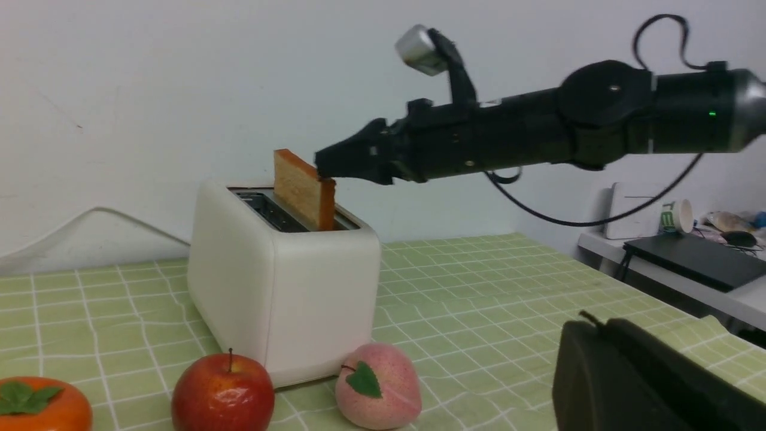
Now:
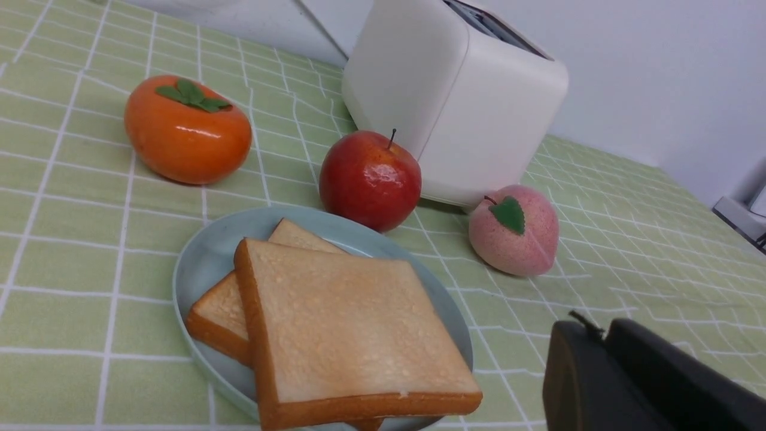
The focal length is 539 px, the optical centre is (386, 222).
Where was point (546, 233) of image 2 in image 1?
[402, 383]
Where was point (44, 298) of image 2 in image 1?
out of view
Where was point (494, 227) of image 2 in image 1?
[355, 398]
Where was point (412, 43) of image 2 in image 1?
[231, 251]
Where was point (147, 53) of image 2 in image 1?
out of view
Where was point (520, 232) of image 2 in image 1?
[379, 395]
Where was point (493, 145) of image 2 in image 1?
[332, 317]
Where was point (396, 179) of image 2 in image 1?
[242, 399]
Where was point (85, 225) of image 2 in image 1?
out of view
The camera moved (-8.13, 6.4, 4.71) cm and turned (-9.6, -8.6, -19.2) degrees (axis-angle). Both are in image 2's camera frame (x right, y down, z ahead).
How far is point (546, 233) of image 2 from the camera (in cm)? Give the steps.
In image 1: (402, 383)
Lens distortion: small
Corrected for the turn = (402, 383) rotated by (9.6, 8.6, 19.2) degrees = (443, 301)
Shift in x = 443 - 546 = -103 px
Pixels from centre = 443 - 386 = 57 px
Depth = (focal length * move right - pixels from centre * move ahead) / shift = (539 * (-8.13) - 57 * 4.71) / (-103) = (-4382.07 - 268.47) / (-103) = -4650.54 / (-103) = 45.2 cm
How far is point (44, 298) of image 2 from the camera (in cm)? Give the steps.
In image 1: out of view, so can't triangulate
Depth ~ 26.6 cm
